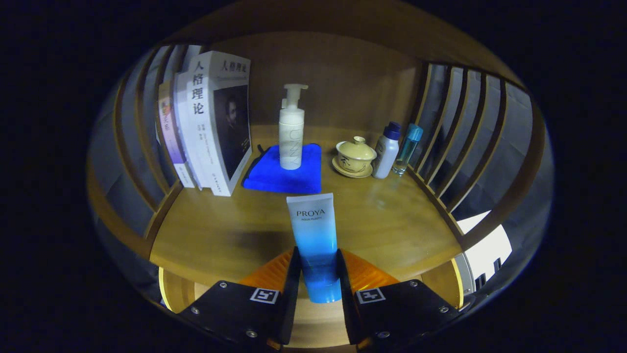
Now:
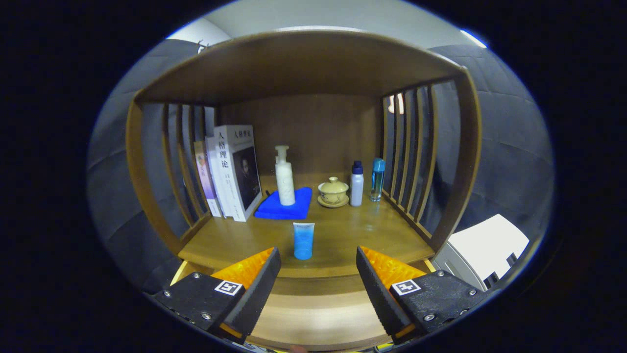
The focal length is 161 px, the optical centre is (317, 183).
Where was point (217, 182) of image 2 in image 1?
[187, 138]
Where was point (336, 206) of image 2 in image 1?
[357, 176]
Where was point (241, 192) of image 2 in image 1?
[223, 151]
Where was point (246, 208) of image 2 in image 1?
[230, 175]
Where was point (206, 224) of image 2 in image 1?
[177, 200]
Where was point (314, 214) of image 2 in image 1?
[328, 185]
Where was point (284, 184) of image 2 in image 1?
[291, 140]
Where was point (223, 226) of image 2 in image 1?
[199, 202]
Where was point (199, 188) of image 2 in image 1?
[162, 149]
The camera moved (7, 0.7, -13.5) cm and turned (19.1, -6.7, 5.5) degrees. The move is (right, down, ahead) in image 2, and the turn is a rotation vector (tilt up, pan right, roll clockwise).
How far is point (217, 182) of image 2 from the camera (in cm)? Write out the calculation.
In image 1: (187, 138)
Lens distortion: too large to triangulate
Depth ≈ 34.7 cm
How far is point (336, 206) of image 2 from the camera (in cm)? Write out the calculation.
In image 1: (357, 176)
Lens distortion: small
With the camera's turn undone = (357, 176) rotated by (-19.1, 6.7, -5.5) degrees = (382, 227)
Shift in x = 382 - 336 = 46 px
Pixels from centre = 382 - 317 = 65 px
Depth = (focal length · move right - pixels from centre · move ahead) / shift = (161 · 7 - 65 · (-13.5)) / 46 = (1127 - (-877.5)) / 46 = 2004.5 / 46 = 43.6 cm
